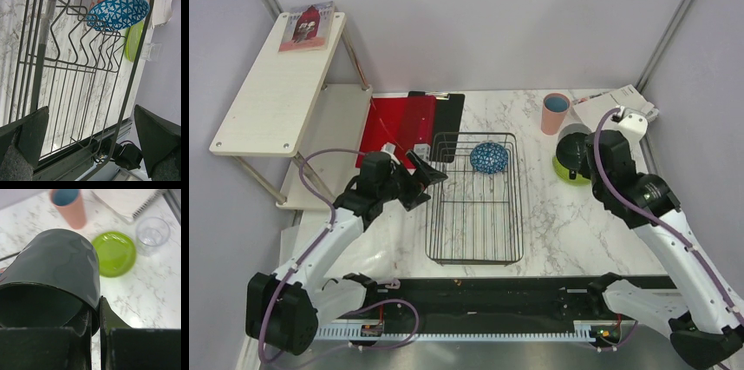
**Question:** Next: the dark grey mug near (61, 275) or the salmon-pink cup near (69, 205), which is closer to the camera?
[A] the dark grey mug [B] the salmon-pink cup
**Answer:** A

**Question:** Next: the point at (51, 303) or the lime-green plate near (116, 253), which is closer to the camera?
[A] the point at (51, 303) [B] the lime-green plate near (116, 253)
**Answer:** A

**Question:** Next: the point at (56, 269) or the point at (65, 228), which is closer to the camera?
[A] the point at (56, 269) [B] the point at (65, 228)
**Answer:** A

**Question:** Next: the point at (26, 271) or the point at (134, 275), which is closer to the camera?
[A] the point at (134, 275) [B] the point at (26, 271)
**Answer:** B

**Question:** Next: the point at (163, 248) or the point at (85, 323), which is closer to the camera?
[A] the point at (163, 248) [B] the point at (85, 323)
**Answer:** B

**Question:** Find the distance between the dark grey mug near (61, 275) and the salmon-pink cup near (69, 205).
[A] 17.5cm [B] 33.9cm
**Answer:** B

